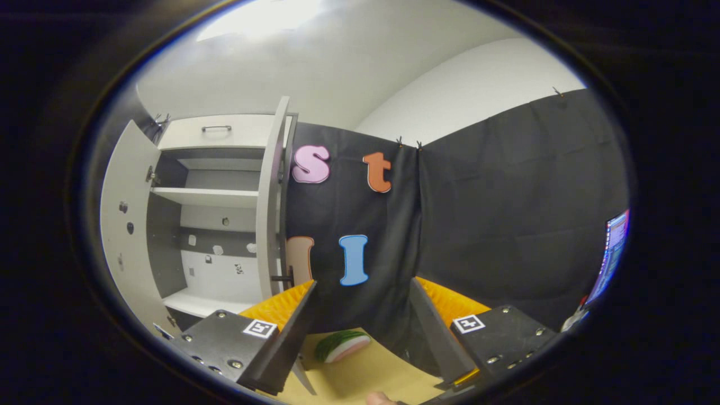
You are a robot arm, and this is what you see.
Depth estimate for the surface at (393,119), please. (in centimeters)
149.0 centimeters.
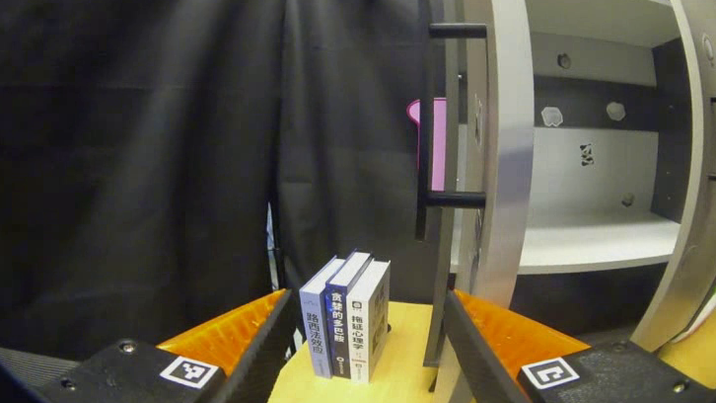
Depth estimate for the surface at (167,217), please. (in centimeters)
47.2 centimeters.
